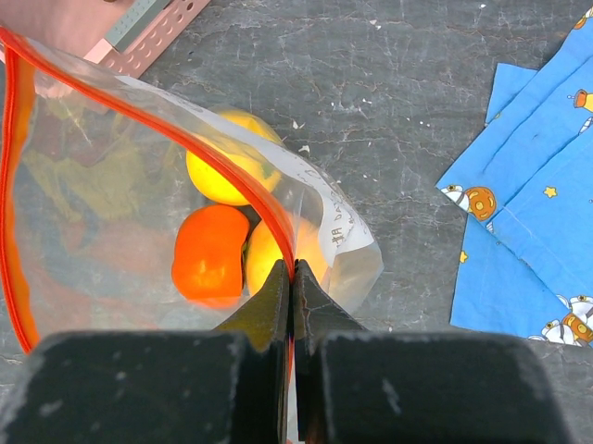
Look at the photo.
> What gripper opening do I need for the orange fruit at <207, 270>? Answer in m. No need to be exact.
0.06 m.
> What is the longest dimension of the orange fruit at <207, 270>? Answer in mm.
84 mm.
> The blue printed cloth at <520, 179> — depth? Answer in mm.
354 mm.
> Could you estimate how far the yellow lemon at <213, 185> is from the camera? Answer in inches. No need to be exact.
12 in.
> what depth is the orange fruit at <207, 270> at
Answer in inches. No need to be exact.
11 in.
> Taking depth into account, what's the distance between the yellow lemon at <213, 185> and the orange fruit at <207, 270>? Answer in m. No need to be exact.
0.07 m.
